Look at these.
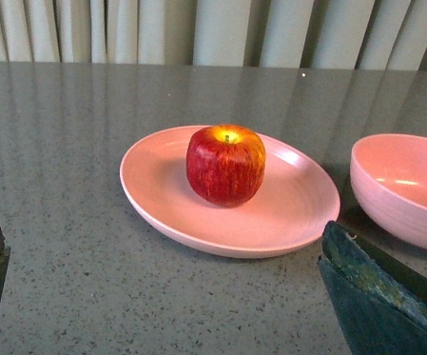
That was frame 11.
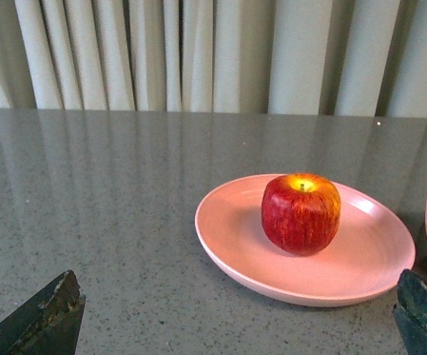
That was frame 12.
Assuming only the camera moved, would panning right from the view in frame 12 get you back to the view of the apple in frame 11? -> yes
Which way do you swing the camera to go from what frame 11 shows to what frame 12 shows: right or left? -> left
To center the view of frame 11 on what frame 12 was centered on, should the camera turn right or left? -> left
